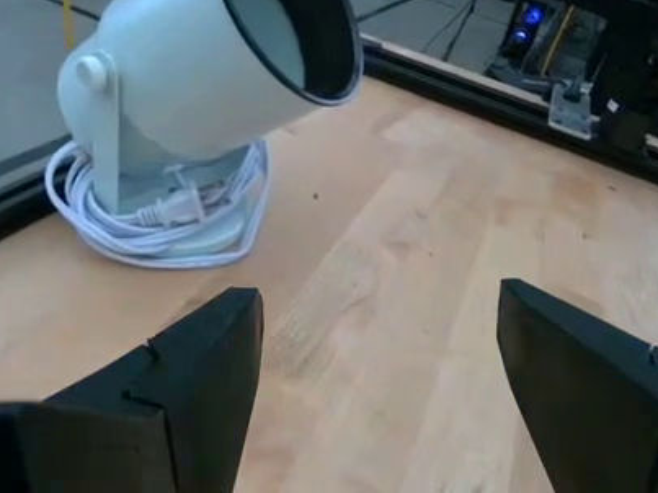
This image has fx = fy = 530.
[INFO] the white lamp-like fixture at <221, 51> depth (from camera) (centimetres): 23
[INFO] the white lamp-like fixture at <221, 51> L/R of the gripper: left
[INFO] the white lamp-like fixture at <221, 51> vert. offset from the tool axis, wrist cam (centimetres; count up as positive): 4
